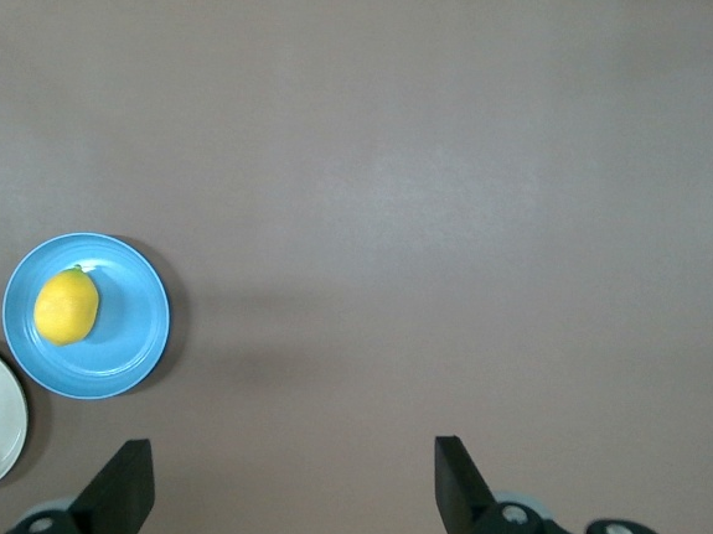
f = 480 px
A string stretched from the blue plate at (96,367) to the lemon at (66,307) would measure 3.6 in.
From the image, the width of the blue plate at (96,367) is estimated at 7.8 in.
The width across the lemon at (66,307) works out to 3.0 in.
